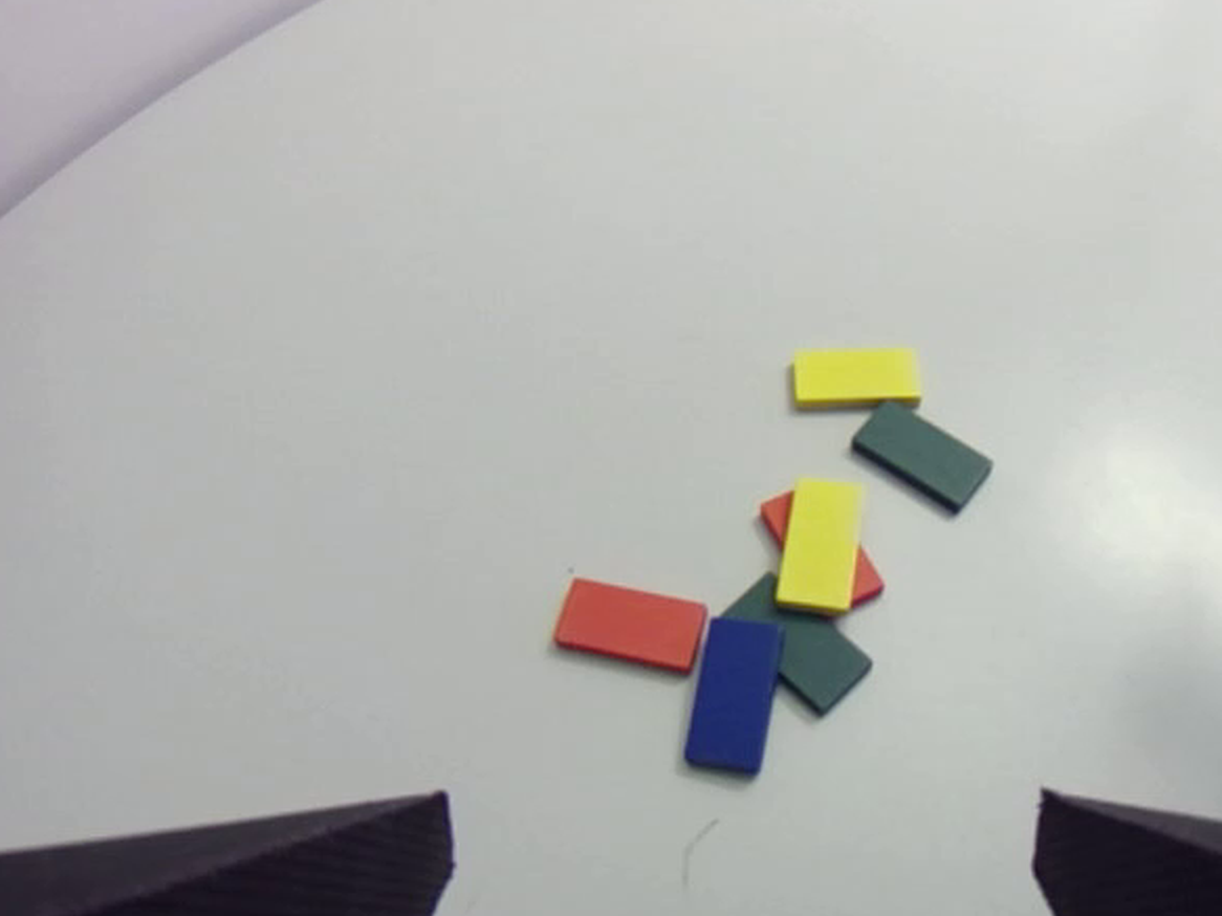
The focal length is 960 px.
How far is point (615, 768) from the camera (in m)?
0.263
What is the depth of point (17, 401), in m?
0.355
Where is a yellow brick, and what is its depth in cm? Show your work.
Position in the image: (847, 376)
Opposite edges: (792, 379), (916, 375)
Size in pixels = √((916 − 792)² + (379 − 375)²) = 124 px
Real size ≈ 4.2 cm
Distance from the camera = focal length × real size ÷ size in pixels = 960 × 4.2 ÷ 124 = 32.5 cm
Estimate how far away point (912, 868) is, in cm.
24.5
